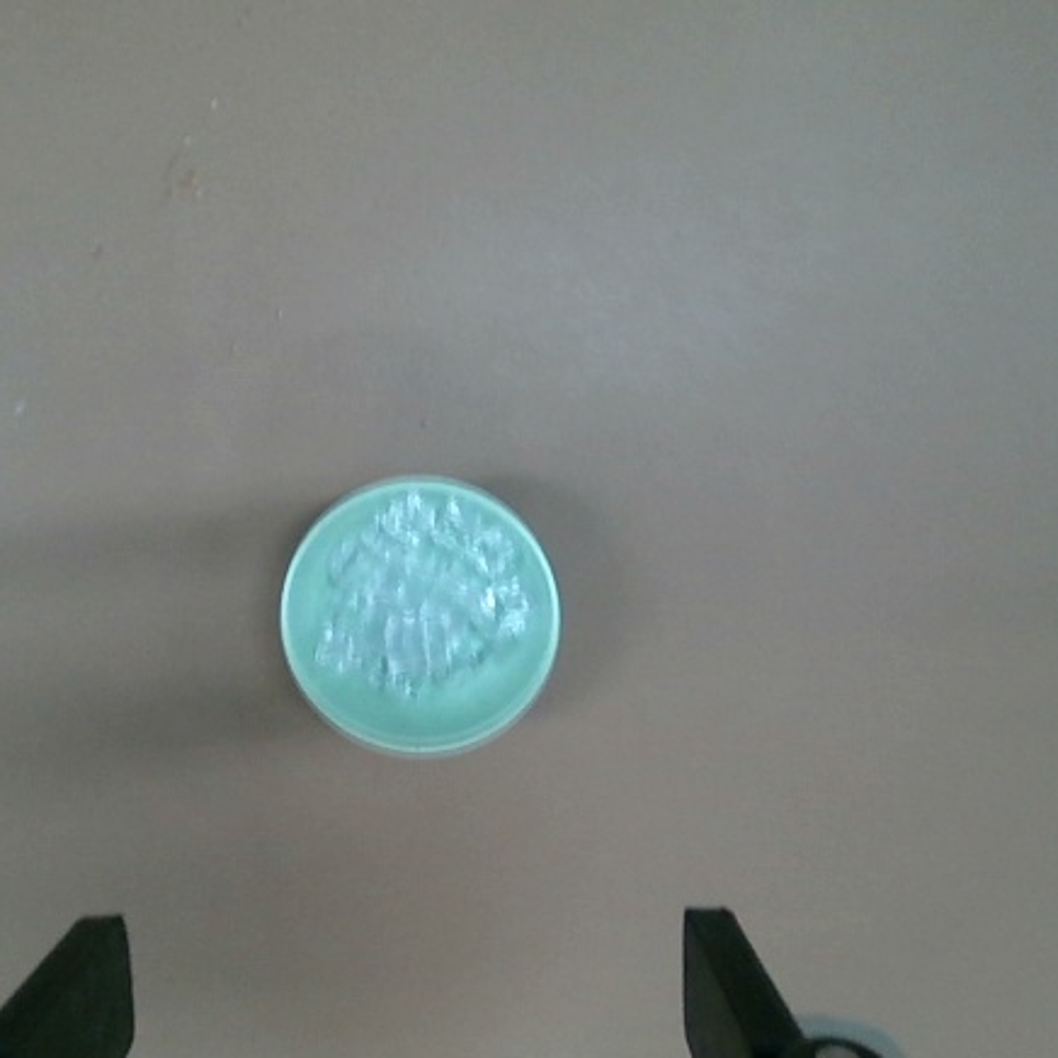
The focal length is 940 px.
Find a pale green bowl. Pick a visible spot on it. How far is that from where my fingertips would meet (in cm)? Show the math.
Where the fingertips would meet: at (407, 928), depth: about 16.4 cm
Pale green bowl: at (454, 714), depth: about 48.1 cm
Forward = object depth - fingertip depth = 48.1 - 16.4 = 31.7 cm
Right of the fingertips: about 0.4 cm
Down from the fingertips: about 0.6 cm
Total distance = sqrt(forward^2 + right^2 + down^2) = sqrt(31.7^2 + 0.4^2 + 0.6^2) = 31.7 cm
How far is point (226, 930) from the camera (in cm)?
54.0
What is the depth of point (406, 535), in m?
0.47
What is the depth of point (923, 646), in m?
0.51
